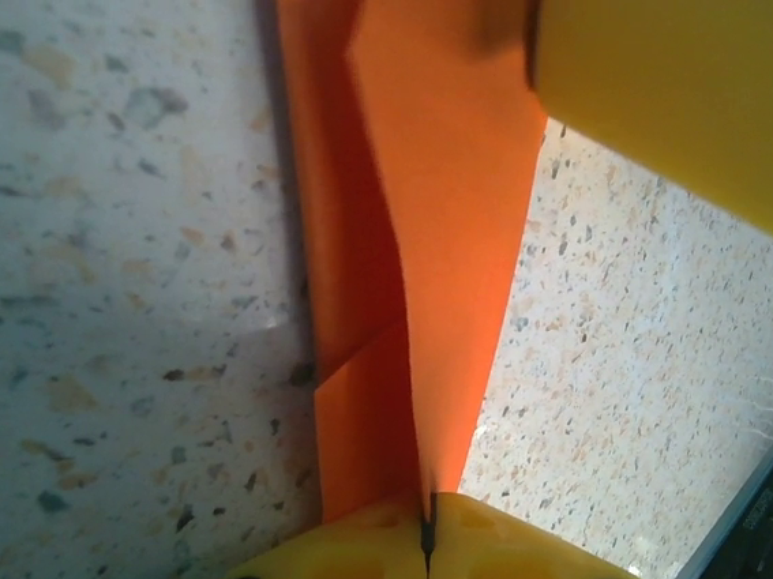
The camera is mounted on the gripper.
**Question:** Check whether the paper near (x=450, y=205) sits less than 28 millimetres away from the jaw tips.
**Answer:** no

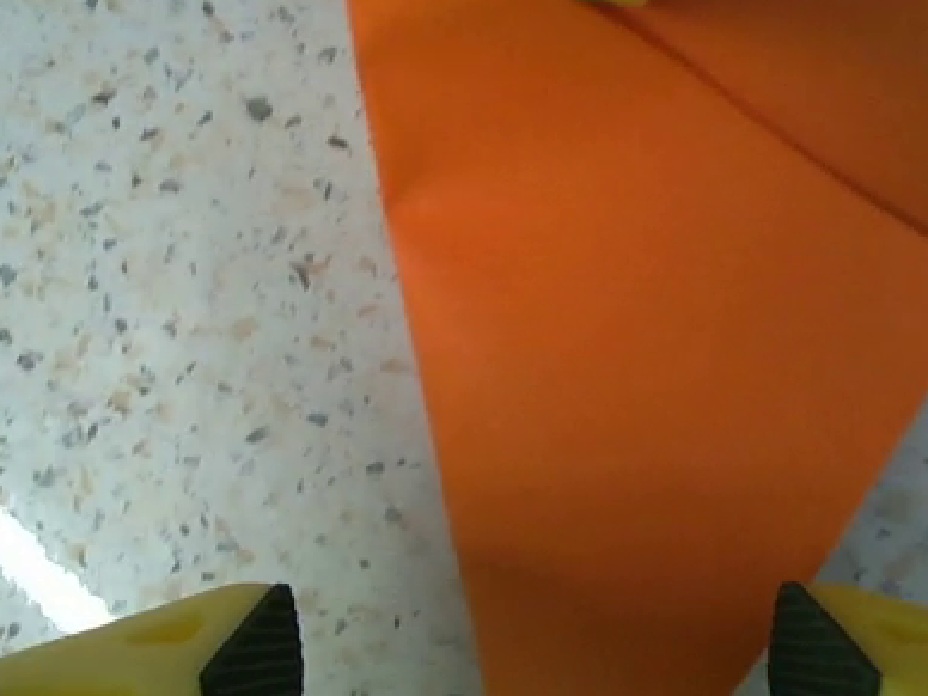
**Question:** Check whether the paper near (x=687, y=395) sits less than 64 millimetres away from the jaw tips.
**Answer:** yes

